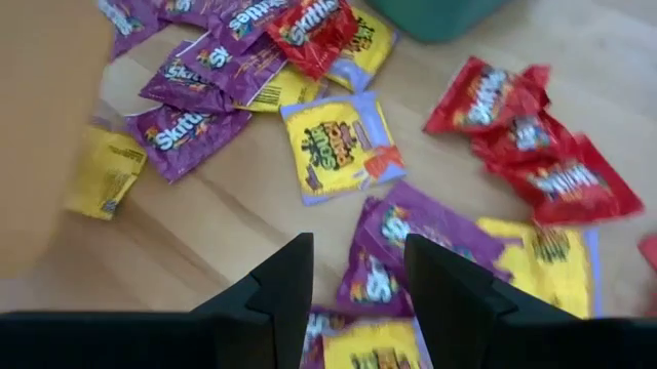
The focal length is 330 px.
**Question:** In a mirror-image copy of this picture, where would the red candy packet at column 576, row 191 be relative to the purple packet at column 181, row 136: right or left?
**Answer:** left

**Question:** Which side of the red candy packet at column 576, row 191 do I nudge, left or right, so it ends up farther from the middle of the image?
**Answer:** left

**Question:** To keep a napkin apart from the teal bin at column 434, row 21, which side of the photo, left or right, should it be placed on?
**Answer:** left

